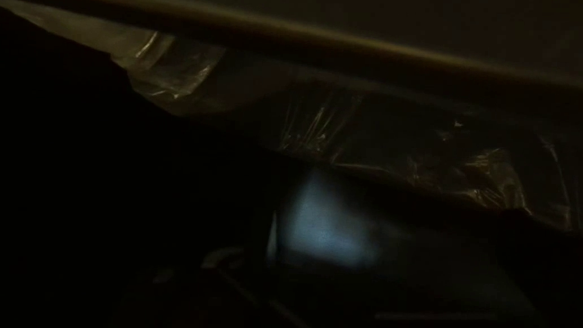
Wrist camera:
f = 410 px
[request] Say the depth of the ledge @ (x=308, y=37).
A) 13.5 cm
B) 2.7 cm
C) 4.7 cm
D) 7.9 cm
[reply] D
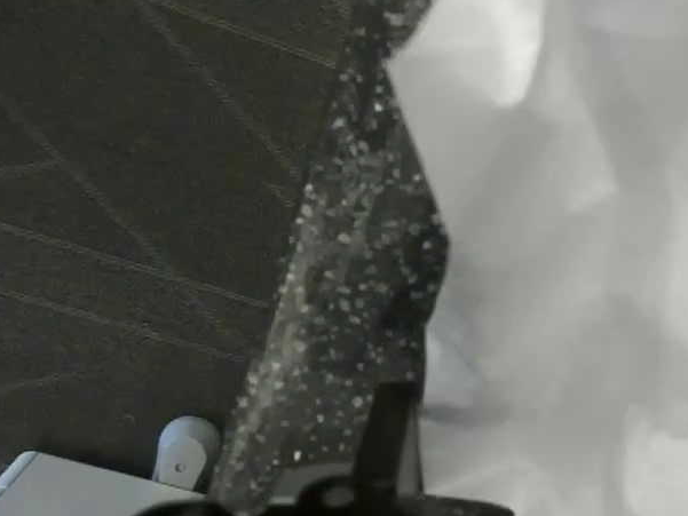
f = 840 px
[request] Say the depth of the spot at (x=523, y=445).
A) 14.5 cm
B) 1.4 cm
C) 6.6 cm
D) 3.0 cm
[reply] A
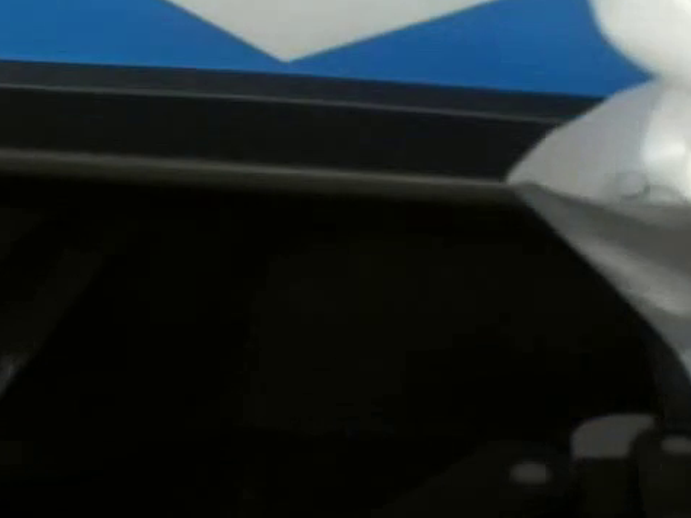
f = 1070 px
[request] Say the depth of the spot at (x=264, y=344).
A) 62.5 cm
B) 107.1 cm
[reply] A
